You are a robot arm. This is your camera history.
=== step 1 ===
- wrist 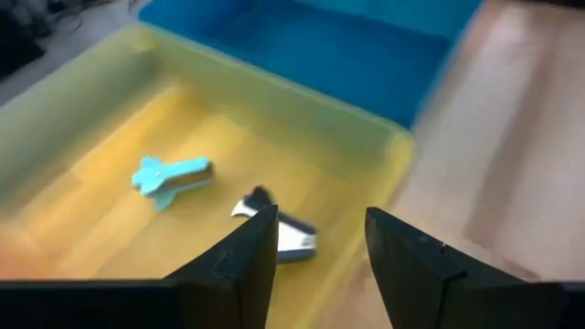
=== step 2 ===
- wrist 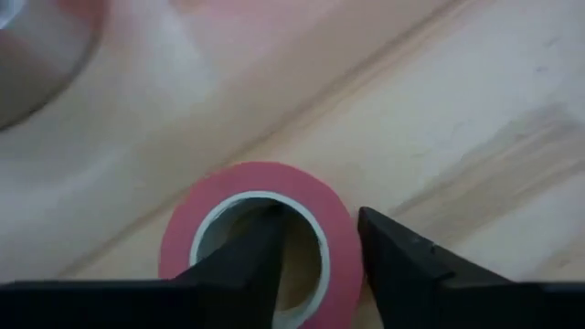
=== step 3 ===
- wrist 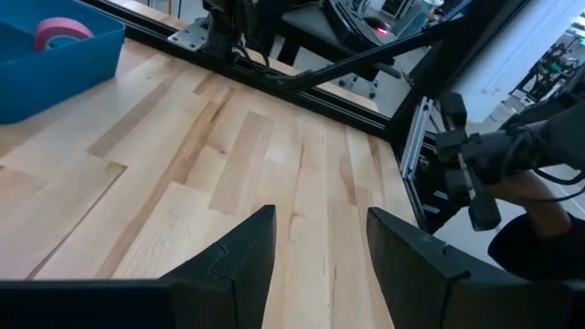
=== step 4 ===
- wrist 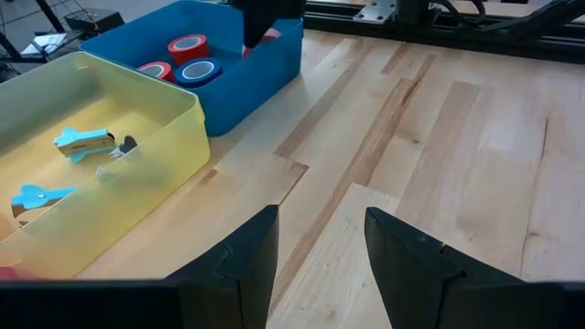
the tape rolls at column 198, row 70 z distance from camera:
0.394 m.
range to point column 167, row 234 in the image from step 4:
0.249 m.
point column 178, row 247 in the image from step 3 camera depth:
0.253 m.
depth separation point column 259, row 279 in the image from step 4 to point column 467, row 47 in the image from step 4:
0.319 m.
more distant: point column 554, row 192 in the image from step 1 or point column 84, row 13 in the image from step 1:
Point column 84, row 13 in the image from step 1.
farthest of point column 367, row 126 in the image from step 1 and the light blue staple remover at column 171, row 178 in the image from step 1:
The light blue staple remover at column 171, row 178 in the image from step 1.
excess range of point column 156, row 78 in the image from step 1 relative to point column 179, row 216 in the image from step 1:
0.069 m.
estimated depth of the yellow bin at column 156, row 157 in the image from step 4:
0.247 m.
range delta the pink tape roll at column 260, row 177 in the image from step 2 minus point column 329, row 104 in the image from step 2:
-0.030 m.
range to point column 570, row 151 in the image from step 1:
0.205 m.
